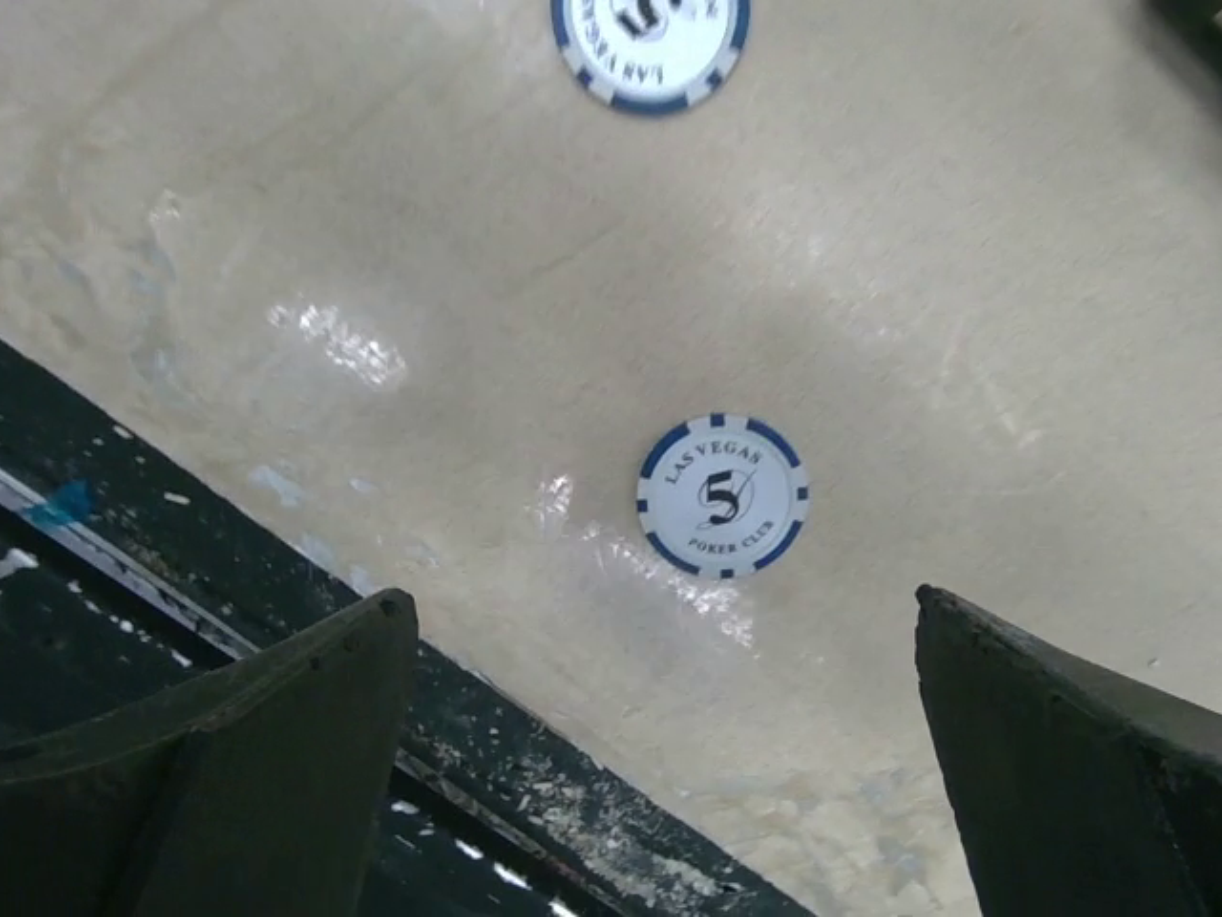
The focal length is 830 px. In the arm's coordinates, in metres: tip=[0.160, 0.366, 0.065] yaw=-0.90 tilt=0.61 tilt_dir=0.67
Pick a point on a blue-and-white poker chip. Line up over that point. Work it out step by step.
Blue-and-white poker chip: at (652, 48)
Going straight down, the gripper lands at: (667, 536)
Offset right in the image ~ -0.004 m
Offset up in the image ~ 0.105 m
Image right, in the arm's axes = (cos(yaw), sin(yaw)) = (cos(-0.90), sin(-0.90)) = (0.622, -0.783)
Image up, in the arm's axes = (-sin(yaw), cos(yaw)) = (0.783, 0.622)
Move = offset right * image right + offset up * image up = -0.004 * (0.622, -0.783) + 0.105 * (0.783, 0.622) = (0.080, 0.068) m
New position = tip + move = (0.160, 0.366) + (0.080, 0.068) = (0.240, 0.434) m
Length of the move = sqrt(0.080**2 + 0.068**2) = 0.105 m
Lined up to begin with (within 0.02 m)? 0.105 >= 0.02, so no
